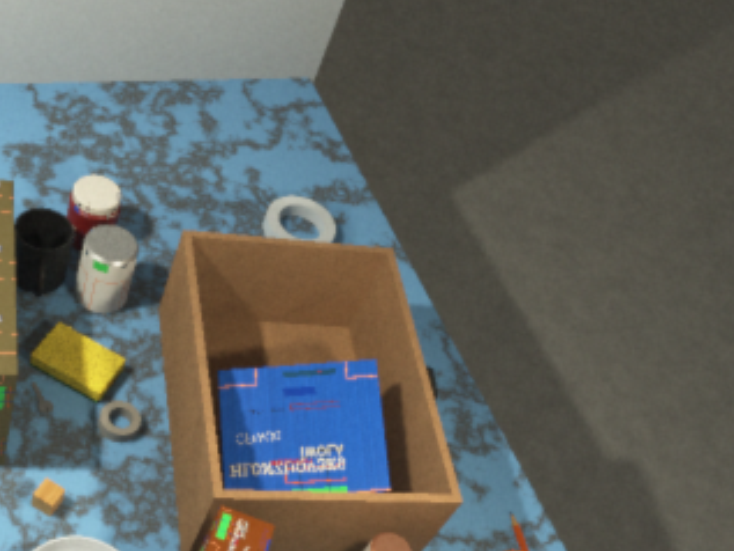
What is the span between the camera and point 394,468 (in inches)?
55.35

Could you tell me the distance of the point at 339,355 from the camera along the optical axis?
61.37 inches

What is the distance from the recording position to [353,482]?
4.237 ft

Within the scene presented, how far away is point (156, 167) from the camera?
5.558 ft

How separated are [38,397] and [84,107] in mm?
589

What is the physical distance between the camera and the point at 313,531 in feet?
4.07

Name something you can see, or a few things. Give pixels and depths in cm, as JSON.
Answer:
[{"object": "can", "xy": [105, 269], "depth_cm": 139.3}, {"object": "mug", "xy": [35, 262], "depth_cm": 140.0}]

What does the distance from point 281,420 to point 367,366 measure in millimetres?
129

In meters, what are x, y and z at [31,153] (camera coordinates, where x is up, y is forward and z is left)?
(0.190, 1.621, 0.522)

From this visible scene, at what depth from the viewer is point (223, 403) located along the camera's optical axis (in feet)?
4.33

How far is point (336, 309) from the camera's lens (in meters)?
1.56

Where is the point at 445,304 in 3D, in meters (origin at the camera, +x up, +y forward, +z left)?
(-0.079, 2.863, -0.204)

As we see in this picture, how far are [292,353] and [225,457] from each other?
27.2 cm

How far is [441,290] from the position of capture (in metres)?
2.89
